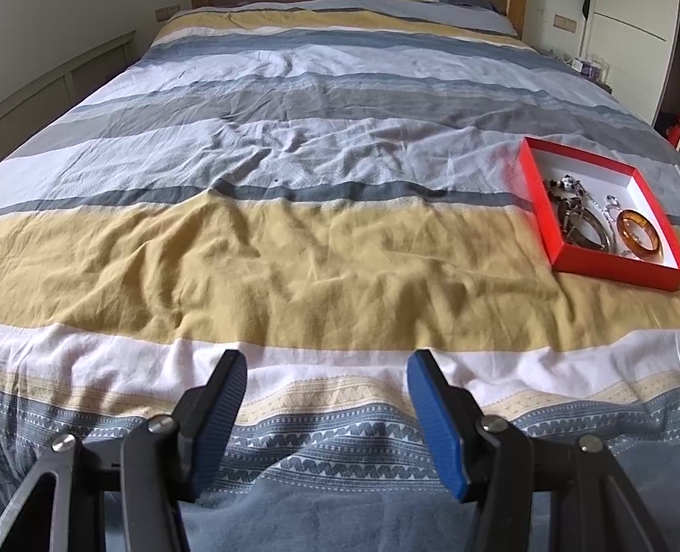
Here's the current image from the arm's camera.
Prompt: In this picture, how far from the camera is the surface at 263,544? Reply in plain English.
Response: Estimated at 11.6 centimeters.

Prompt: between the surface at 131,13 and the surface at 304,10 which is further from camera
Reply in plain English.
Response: The surface at 131,13, it's more distant.

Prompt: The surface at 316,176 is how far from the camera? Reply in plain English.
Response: 37.9 centimeters or so.

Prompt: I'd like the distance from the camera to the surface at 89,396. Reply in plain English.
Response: Somewhere near 19.9 centimeters.

